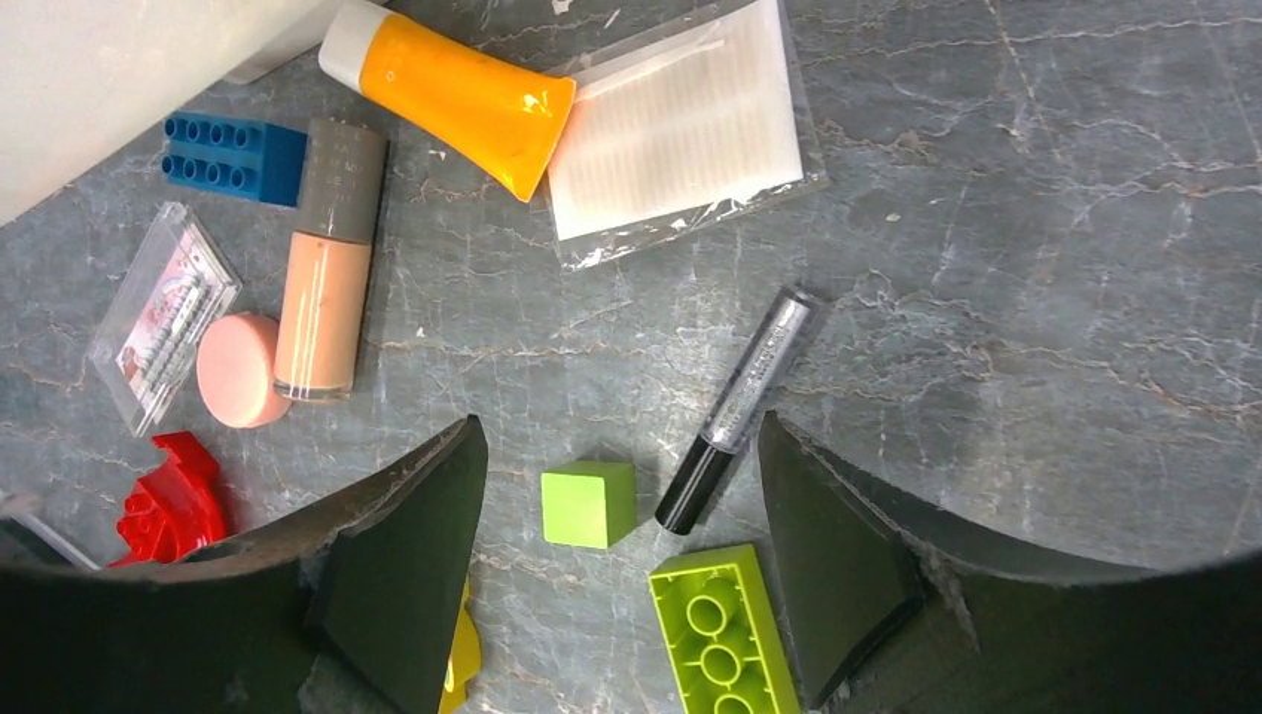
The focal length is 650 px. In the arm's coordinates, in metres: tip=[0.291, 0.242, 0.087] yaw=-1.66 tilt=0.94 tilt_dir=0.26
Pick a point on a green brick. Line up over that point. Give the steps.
Green brick: pixel (716, 618)
Going straight down, the gripper lands at: (711, 406)
Error right in the picture ≈ 0.004 m
Error up in the picture ≈ -0.067 m
Picture right, in the arm's axes = (cos(yaw), sin(yaw)) = (cos(-1.66), sin(-1.66)) = (-0.089, -0.996)
Picture up, in the arm's axes = (-sin(yaw), cos(yaw)) = (0.996, -0.089)
Move = error right * picture right + error up * picture up = 0.004 * (-0.089, -0.996) + (-0.067) * (0.996, -0.089) = (-0.067, 0.002) m
Target = tip + move = (0.291, 0.242) + (-0.067, 0.002) = (0.224, 0.244) m
Distance to move = sqrt((-0.067)^2 + 0.002^2) = 0.067 m
Lined up already (within 0.02 m)? 0.067 >= 0.02, so no
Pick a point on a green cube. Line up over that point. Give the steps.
Green cube: pixel (590, 487)
Going straight down, the gripper lands at: (711, 406)
Error right in the picture ≈ -0.038 m
Error up in the picture ≈ -0.027 m
Picture right, in the arm's axes = (cos(yaw), sin(yaw)) = (cos(-1.66), sin(-1.66)) = (-0.089, -0.996)
Picture up, in the arm's axes = (-sin(yaw), cos(yaw)) = (0.996, -0.089)
Move = error right * picture right + error up * picture up = -0.038 * (-0.089, -0.996) + (-0.027) * (0.996, -0.089) = (-0.024, 0.040) m
Target = tip + move = (0.291, 0.242) + (-0.024, 0.040) = (0.267, 0.282) m
Distance to move = sqrt((-0.024)^2 + 0.040^2) = 0.047 m
Lined up already (within 0.02 m)? 0.047 >= 0.02, so no
